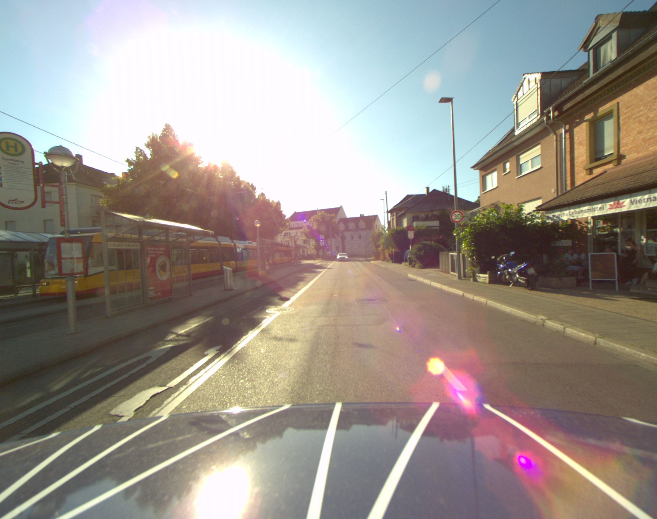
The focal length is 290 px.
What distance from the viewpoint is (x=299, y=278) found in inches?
783

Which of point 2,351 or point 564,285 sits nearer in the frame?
point 2,351

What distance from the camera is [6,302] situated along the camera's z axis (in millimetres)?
13416

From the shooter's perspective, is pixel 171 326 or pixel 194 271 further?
pixel 194 271

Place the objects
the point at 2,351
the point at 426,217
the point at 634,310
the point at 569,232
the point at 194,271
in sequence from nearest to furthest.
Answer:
the point at 2,351, the point at 634,310, the point at 569,232, the point at 194,271, the point at 426,217

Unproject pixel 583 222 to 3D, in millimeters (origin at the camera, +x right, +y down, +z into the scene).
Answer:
(10764, -1556, 11704)

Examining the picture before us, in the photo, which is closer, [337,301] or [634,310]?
[634,310]

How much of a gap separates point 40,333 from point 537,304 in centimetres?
1294

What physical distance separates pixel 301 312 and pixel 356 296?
3075 mm

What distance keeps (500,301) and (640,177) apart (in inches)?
228

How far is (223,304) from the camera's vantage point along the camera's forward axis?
10.6 meters

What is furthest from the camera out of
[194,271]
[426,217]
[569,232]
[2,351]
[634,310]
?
[426,217]

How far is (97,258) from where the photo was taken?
725 cm

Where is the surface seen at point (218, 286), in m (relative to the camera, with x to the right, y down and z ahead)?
(-6.26, 1.57, 16.77)

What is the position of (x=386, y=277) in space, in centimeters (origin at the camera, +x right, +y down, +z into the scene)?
(388, 118, 1889)

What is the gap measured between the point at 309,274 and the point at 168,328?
52.5ft

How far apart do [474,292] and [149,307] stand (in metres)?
10.8

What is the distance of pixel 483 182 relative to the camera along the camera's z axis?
2043cm

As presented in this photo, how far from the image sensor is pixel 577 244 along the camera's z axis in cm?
1207

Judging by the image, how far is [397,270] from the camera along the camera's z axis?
23.7 m

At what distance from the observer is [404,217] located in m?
45.6

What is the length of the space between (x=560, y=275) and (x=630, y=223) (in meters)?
3.38

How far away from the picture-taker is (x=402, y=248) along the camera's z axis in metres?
39.9
